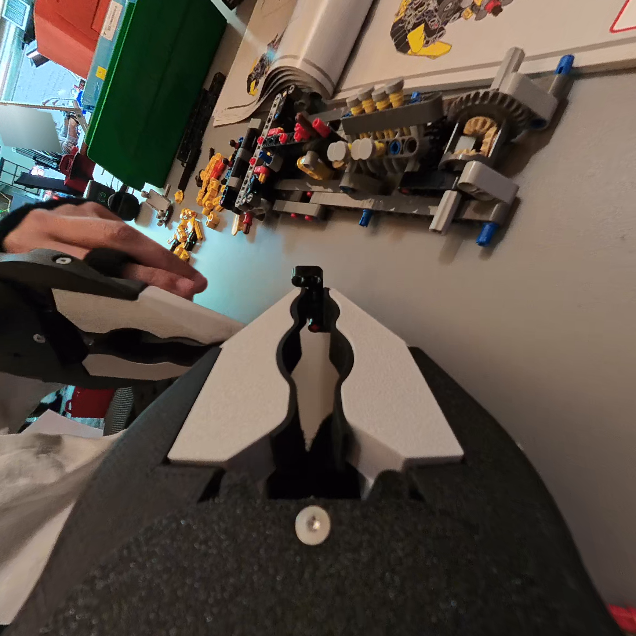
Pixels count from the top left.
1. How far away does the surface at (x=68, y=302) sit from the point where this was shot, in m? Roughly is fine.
Maybe 0.15 meters.
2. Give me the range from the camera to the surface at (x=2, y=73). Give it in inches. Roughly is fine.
I'd estimate 161 inches.
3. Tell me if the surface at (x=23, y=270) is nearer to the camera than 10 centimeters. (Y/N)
N
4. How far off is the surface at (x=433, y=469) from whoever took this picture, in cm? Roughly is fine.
I'd say 6 centimeters.
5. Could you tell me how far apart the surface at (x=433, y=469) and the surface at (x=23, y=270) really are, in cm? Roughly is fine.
Straight line: 19 centimeters.
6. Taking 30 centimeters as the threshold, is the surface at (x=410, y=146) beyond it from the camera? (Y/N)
N
